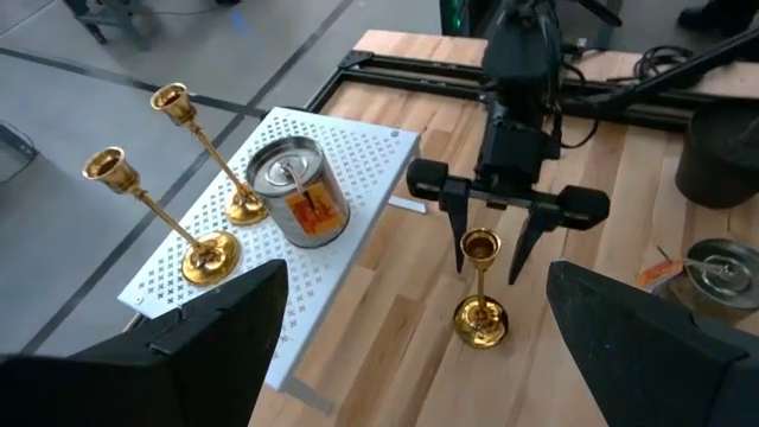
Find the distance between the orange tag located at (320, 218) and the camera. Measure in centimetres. Approximately 34.9 centimetres
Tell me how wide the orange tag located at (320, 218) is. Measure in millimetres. Approximately 35 millimetres
